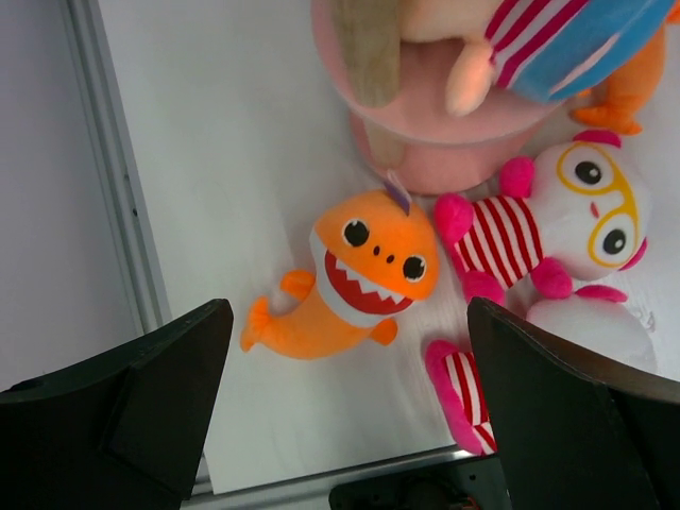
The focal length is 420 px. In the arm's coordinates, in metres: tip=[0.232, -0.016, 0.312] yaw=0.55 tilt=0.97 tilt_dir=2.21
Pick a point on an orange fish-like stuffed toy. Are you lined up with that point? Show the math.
Orange fish-like stuffed toy: at (374, 244)
Going straight down, the gripper lands at: (382, 301)
Offset right in the picture ~ -0.006 m
Offset up in the picture ~ 0.046 m
Picture right, in the arm's axes = (cos(yaw), sin(yaw)) = (cos(0.55), sin(0.55)) = (0.853, 0.523)
Picture up, in the arm's axes = (-sin(yaw), cos(yaw)) = (-0.523, 0.853)
Move = offset right * picture right + offset up * picture up = -0.006 * (0.853, 0.523) + 0.046 * (-0.523, 0.853) = (-0.029, 0.036) m
Goal = tip + move = (0.232, -0.016) + (-0.029, 0.036) = (0.203, 0.020) m
Length of the move = sqrt((-0.029)**2 + 0.036**2) = 0.046 m
Lined up (within 0.02 m)? 0.046 >= 0.02, so no
